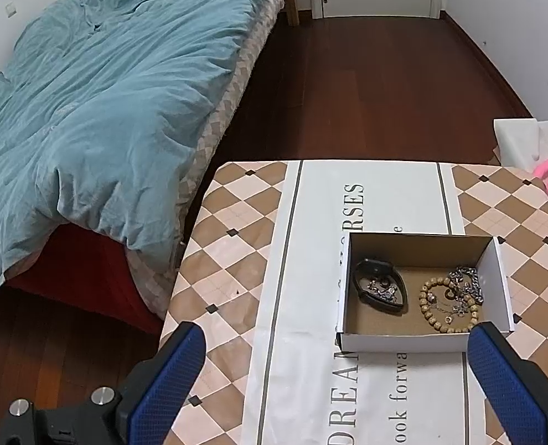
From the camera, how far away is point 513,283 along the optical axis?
0.355 meters

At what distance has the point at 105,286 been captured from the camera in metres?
0.598

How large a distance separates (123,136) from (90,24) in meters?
1.532

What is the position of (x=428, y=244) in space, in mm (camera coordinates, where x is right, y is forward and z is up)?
(176, 360, -25)

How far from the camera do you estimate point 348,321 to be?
1.238 feet

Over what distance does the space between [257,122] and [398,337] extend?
4.133 ft

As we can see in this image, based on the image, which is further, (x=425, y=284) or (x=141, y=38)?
(x=141, y=38)

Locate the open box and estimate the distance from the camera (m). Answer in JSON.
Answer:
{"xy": [423, 341], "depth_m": 0.294}

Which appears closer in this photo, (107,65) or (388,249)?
(388,249)

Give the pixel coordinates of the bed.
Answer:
[72,111]

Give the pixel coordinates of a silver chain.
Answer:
[467, 280]

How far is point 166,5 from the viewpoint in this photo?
1172 millimetres

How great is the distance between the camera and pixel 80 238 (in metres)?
0.520

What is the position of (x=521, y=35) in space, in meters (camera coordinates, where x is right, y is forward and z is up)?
(1.013, 1.001, 0.827)

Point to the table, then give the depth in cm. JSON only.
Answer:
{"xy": [243, 239], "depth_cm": 48.2}

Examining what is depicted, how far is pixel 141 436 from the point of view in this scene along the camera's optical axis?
0.069 m

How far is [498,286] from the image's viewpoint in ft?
0.992

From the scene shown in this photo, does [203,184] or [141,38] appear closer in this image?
[203,184]

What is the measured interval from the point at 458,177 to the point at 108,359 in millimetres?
1003

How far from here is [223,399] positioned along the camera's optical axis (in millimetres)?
350

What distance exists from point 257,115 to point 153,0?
81.7cm

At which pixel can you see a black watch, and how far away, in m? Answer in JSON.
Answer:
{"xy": [380, 288], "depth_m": 0.393}
